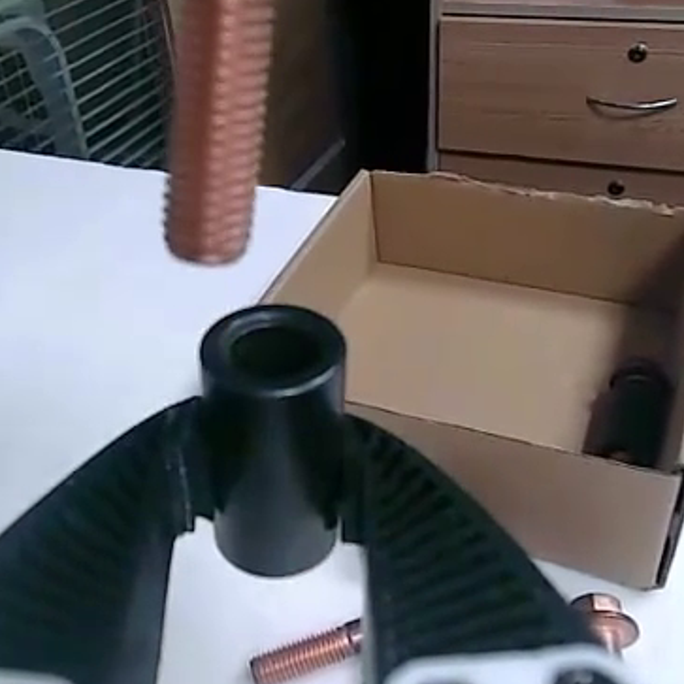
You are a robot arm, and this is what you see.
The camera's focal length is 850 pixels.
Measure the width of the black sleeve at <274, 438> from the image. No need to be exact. 2 cm.
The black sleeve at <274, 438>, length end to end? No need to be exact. 4 cm.
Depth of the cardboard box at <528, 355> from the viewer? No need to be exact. 36 cm.
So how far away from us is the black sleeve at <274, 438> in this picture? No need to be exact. 12 cm.
